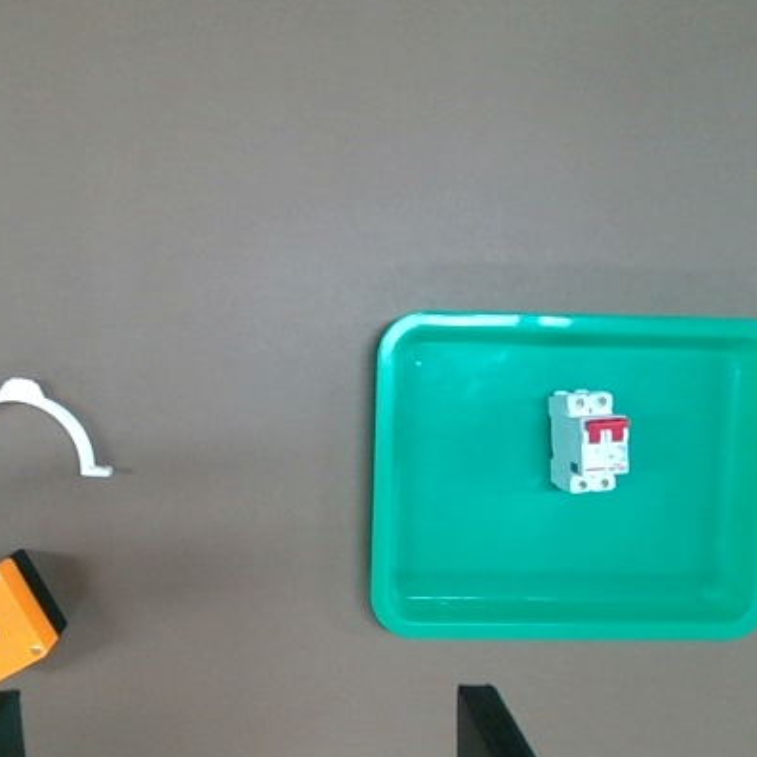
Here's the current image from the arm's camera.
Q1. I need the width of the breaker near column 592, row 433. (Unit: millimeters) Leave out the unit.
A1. 60

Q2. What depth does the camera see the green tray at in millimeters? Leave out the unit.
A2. 622

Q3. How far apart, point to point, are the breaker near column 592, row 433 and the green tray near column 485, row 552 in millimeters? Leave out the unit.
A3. 138

